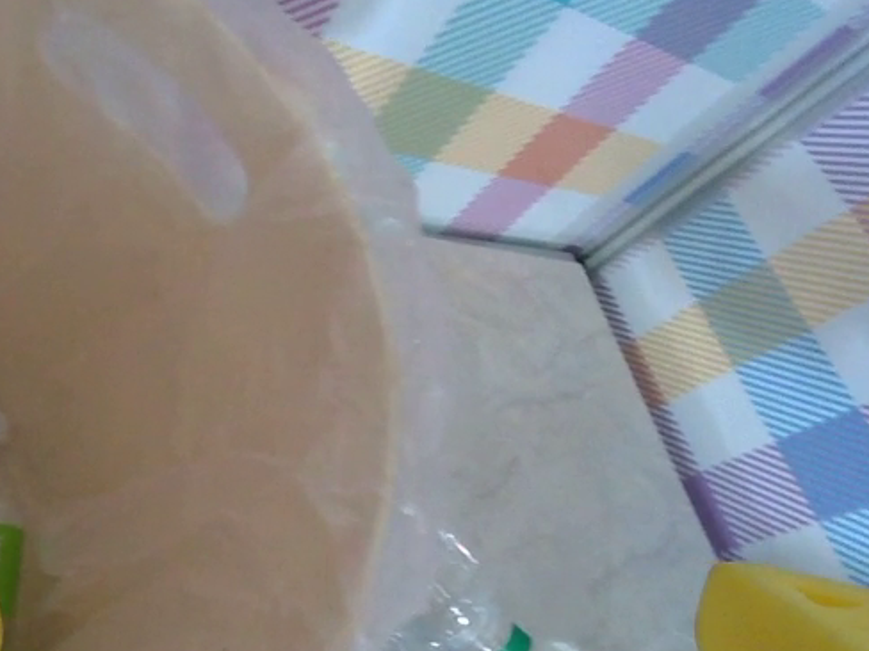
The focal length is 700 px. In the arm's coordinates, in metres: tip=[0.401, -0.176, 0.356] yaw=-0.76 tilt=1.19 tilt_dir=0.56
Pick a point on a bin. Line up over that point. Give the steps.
Bin: at (88, 221)
Spot straight below the gripper: below the image
Offset right in the image: about -0.037 m
Offset up in the image: about 0.165 m
Image right, in the arm's axes = (cos(yaw), sin(yaw)) = (cos(-0.76), sin(-0.76)) = (0.725, -0.689)
Image up, in the arm's axes = (-sin(yaw), cos(yaw)) = (0.689, 0.725)
Move = offset right * image right + offset up * image up = -0.037 * (0.725, -0.689) + 0.165 * (0.689, 0.725) = (0.087, 0.145) m
New position = tip + move = (0.401, -0.176) + (0.087, 0.145) = (0.488, -0.031) m
Distance to move = sqrt(0.087^2 + 0.145^2) = 0.169 m
Lined up before moving (within 0.02 m)? 0.169 >= 0.02, so no
